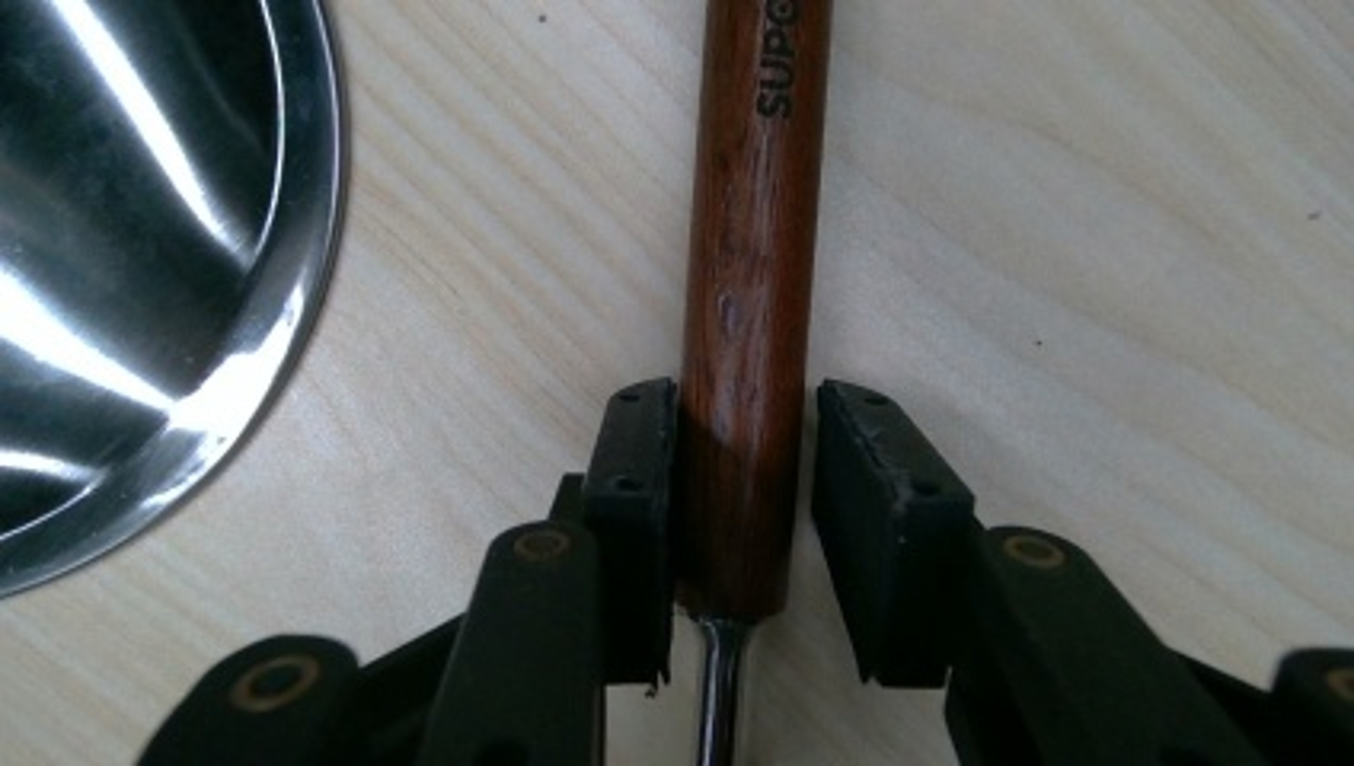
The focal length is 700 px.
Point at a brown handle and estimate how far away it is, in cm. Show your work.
Position in the image: (758, 138)
Opposite edges: (689, 303), (807, 311)
Apparent span = sqrt((807 - 689)^2 + (311 - 303)^2) = 118 px
Real span ≈ 1.4 cm
Distance = focal length * real span / apparent span = 700 * 1.4 / 118 = 8.3 cm
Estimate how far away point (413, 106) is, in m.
0.11
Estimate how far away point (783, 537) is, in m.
0.09
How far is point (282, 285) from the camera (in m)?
0.11
